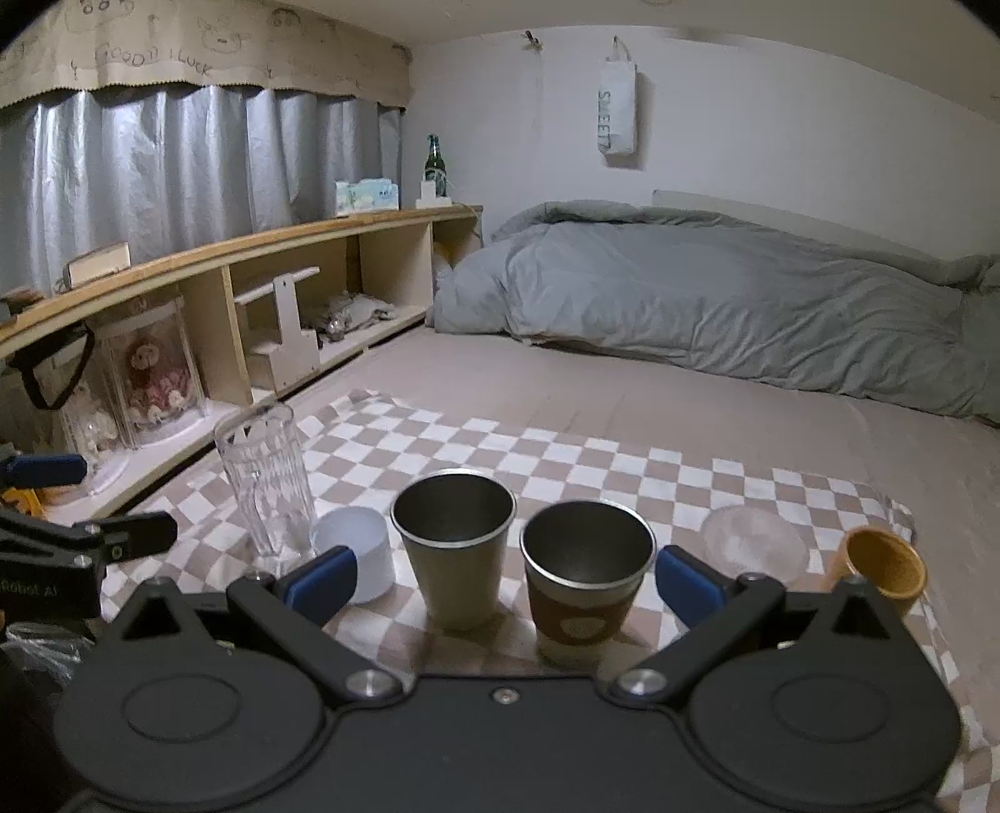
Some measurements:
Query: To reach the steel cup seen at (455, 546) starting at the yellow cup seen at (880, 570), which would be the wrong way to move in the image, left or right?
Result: Right
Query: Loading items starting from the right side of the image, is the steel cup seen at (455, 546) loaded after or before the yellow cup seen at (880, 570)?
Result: After
